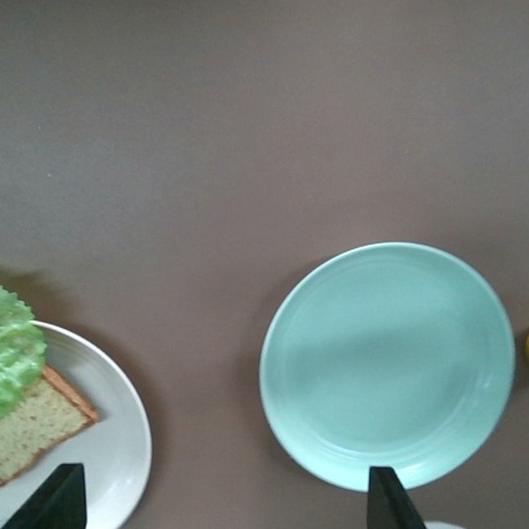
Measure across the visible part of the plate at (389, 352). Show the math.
Actual size: about 19.8 cm
Edge pixels: (260, 376), (513, 356)
Apparent size = sqrt((513 - 260)^2 + (376 - 356)^2) = 254 px
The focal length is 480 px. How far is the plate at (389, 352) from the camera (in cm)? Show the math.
Depth = focal length * actual size / apparent size = 480 * 19.8 / 254 = 37.4 cm
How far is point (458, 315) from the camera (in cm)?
38.1
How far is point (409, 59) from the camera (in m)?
0.358
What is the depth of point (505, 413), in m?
0.411
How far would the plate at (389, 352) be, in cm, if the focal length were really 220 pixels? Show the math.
Depth = focal length * actual size / apparent size = 220 * 19.8 / 254 = 17.1 cm
